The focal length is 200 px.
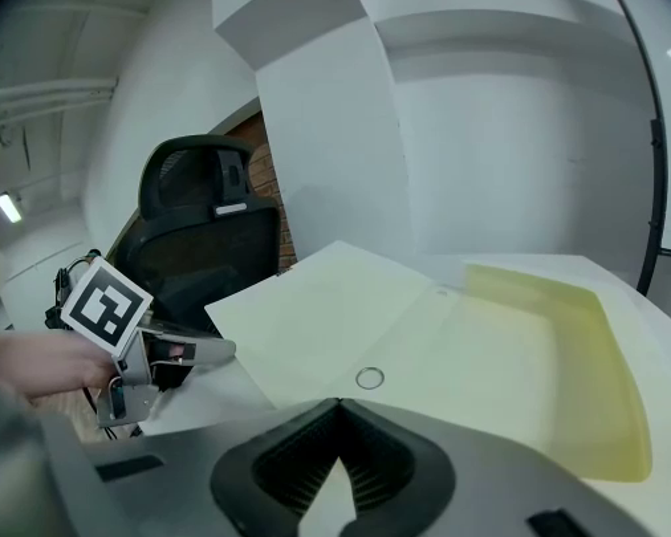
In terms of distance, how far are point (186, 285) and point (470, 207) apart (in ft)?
2.741

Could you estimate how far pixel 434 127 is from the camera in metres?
0.541

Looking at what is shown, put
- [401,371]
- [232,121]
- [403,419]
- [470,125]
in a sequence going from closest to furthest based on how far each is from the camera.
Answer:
[403,419]
[401,371]
[470,125]
[232,121]

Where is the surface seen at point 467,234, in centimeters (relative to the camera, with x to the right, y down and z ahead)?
(44.9, -12.9, 61.0)

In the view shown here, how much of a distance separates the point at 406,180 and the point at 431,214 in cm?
21.6

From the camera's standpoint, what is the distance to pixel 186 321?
0.406m

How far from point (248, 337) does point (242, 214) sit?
0.345m

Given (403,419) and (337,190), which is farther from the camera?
(337,190)

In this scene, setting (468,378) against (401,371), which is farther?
(401,371)

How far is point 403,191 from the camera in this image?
49.9cm

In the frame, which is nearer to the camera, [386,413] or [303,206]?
[386,413]

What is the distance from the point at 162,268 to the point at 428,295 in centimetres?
50.1

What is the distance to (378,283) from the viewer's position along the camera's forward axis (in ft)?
1.116

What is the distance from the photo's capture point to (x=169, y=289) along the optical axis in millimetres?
355

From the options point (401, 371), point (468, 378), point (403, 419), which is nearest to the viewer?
point (403, 419)

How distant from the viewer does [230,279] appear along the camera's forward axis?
52.1 centimetres

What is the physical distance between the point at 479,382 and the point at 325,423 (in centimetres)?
16.3

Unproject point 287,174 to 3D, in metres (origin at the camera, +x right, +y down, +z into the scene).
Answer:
(-0.155, -0.304, 0.616)

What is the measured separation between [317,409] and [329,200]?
57.5cm

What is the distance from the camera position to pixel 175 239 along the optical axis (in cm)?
35.1

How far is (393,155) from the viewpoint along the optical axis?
0.478 m

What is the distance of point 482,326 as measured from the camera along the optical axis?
206 millimetres

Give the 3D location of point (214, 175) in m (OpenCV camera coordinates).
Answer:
(-0.269, -0.212, 0.398)
